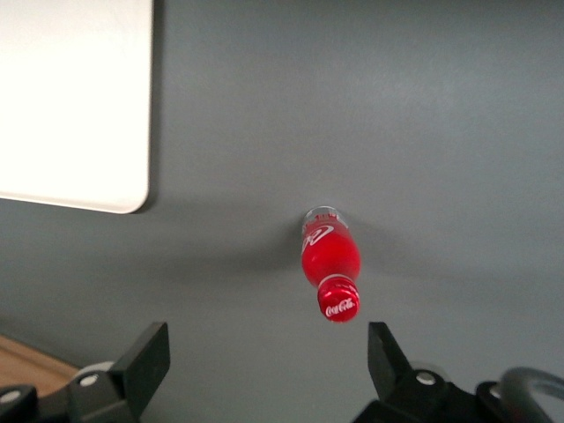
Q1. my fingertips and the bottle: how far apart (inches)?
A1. 4.7

